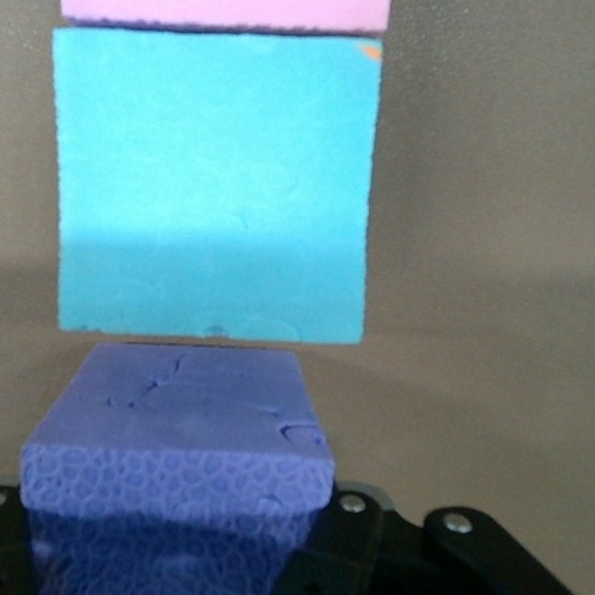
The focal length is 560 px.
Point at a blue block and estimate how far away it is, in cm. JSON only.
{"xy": [216, 151], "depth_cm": 10.5}
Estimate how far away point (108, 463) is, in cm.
10.9
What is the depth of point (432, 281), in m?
0.166
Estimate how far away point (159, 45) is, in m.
0.103
